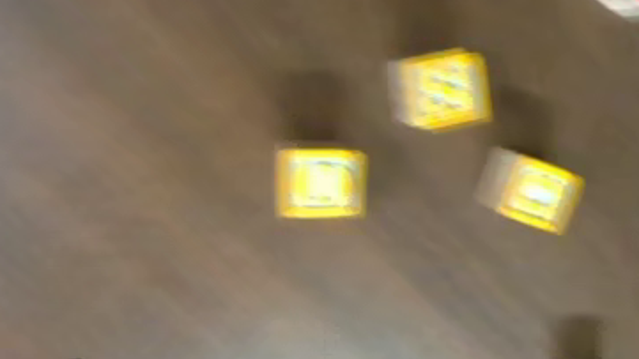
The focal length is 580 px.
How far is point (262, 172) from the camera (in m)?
0.277
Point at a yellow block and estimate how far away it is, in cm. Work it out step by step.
Location: (323, 174)
Endpoints: (321, 149), (321, 216)
Size in pixels = 216 − 149 = 67 px
Real size ≈ 3.0 cm
Depth = focal length × real size / size in pixels = 580 × 3.0 / 67 = 26.0 cm
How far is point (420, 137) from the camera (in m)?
0.290
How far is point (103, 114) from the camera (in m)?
0.256
